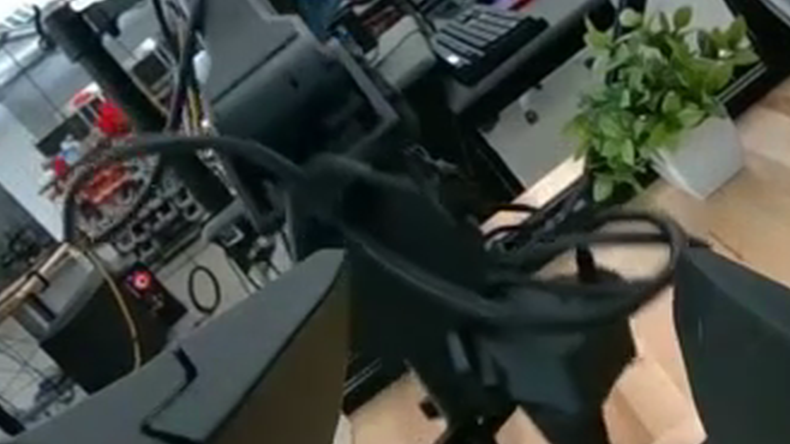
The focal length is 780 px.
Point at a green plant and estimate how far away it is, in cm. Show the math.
Pixel: (666, 66)
Opposite edges: (569, 123), (751, 48)
Apparent span = sqrt((751 - 569)^2 + (123 - 48)^2) = 197 px
Actual span ≈ 15.6 cm
Distance from the camera = focal length * actual span / apparent span = 780 * 15.6 / 197 = 61.8 cm
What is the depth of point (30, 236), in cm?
481.9
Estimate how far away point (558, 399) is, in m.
0.314
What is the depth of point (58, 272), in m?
4.893
